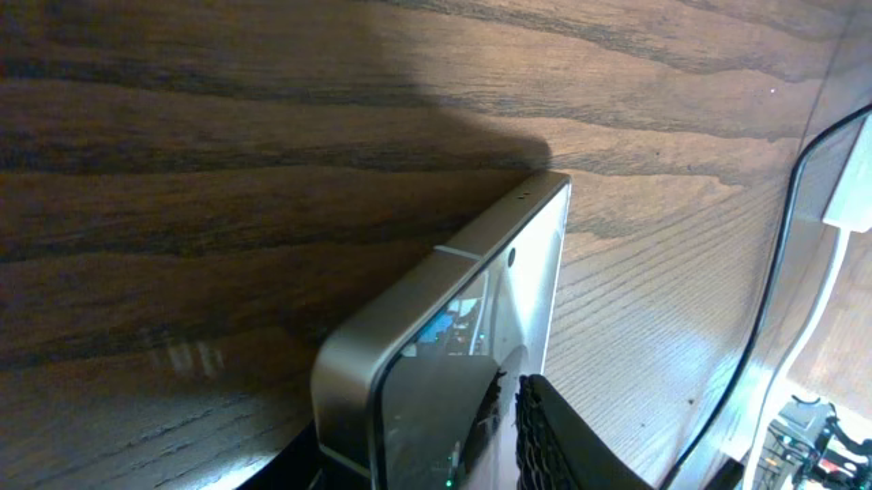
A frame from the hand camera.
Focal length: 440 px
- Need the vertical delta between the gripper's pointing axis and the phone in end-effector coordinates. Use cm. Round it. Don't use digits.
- three centimetres up
